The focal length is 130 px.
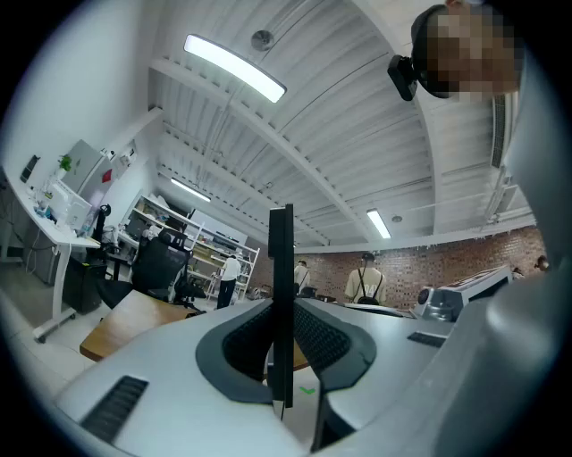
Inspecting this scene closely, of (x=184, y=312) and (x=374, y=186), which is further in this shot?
(x=374, y=186)

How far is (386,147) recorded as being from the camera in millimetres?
1439

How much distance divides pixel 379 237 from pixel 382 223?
54.81 inches

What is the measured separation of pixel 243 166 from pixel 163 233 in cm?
194.2

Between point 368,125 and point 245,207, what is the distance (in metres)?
3.686

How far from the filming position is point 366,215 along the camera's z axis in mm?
2897

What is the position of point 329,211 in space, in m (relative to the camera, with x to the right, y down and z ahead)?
(1.040, -0.345, 3.133)

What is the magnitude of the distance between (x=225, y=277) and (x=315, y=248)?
315.6cm

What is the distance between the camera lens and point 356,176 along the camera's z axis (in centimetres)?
205.3

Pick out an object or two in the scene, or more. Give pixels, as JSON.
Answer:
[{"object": "handset", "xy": [281, 295]}]

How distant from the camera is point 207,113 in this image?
5.139 ft

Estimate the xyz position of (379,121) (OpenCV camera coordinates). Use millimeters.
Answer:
(1127, -1254, 1187)

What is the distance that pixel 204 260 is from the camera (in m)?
3.249

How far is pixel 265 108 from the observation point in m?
1.420

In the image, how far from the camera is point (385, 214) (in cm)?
264.9

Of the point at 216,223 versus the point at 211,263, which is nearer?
the point at 211,263

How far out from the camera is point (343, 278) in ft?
11.485

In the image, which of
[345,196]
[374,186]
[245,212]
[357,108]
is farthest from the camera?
[245,212]
